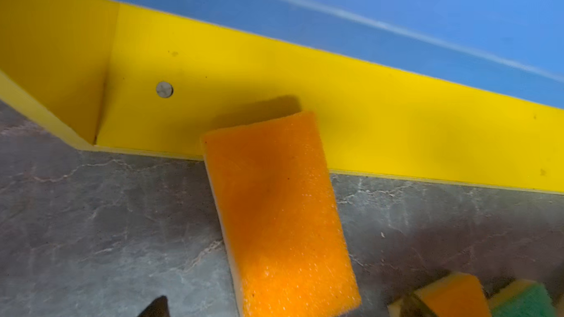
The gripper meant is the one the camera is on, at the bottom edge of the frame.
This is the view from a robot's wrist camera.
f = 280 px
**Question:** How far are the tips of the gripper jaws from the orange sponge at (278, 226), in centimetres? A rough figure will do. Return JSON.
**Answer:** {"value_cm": 7}

